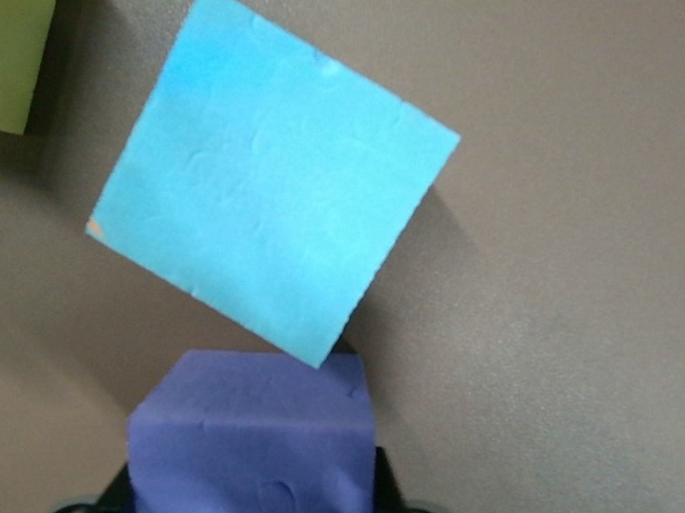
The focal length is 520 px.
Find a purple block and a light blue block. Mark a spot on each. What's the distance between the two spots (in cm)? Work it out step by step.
Purple block: pixel (252, 444), depth ≈ 12.4 cm
Light blue block: pixel (272, 172), depth ≈ 10.8 cm
Offset in the image plane ≈ 6.2 cm
Depth offset = 12.4 - 10.8 = 1.6 cm
Straight-line distance = sqrt(offset in the image plane^2 + depth offset^2) = sqrt(6.2^2 + 1.6^2) = 6.4 cm
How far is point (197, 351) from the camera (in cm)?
17.8
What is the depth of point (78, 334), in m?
0.18
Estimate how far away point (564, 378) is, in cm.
17.0
